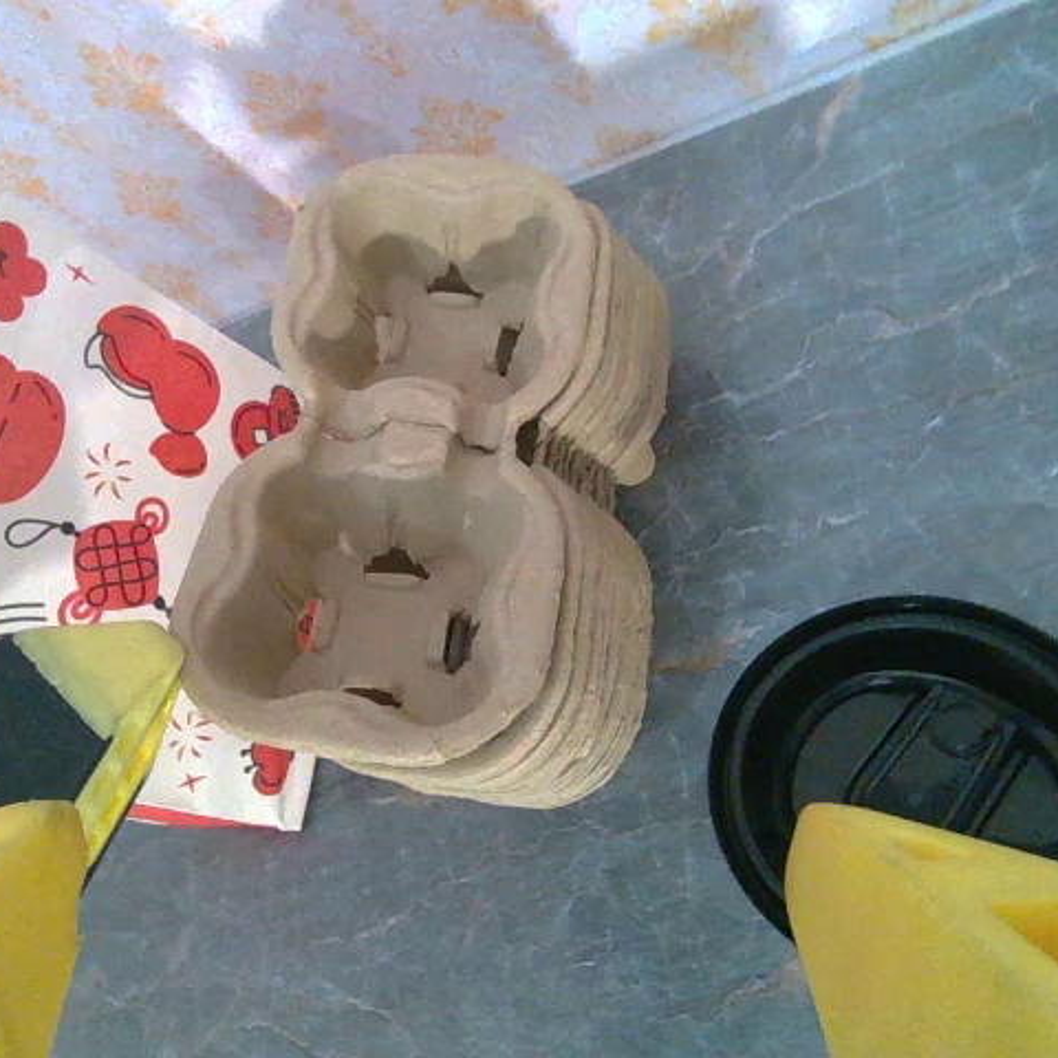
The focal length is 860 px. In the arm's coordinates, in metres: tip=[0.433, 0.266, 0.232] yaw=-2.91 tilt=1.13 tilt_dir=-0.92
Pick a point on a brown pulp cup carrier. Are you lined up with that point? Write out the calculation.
Brown pulp cup carrier: at (366, 611)
Spot straight below the gripper: (943, 945)
Offset right in the picture ≈ -0.130 m
Offset up in the picture ≈ 0.104 m
Picture right, in the arm's axes = (cos(yaw), sin(yaw)) = (cos(-2.91), sin(-2.91)) = (-0.973, -0.230)
Picture up, in the arm's axes = (-sin(yaw), cos(yaw)) = (0.230, -0.973)
Move = offset right × picture right + offset up × picture up = -0.130 × (-0.973, -0.230) + 0.104 × (0.230, -0.973) = (0.150, -0.071) m
New position = tip + move = (0.433, 0.266) + (0.150, -0.071) = (0.583, 0.195) m
Length of the move = √(0.150² + (-0.071)²) = 0.166 m
Lined up (within 0.02 m)? 0.166 ≥ 0.02, so no
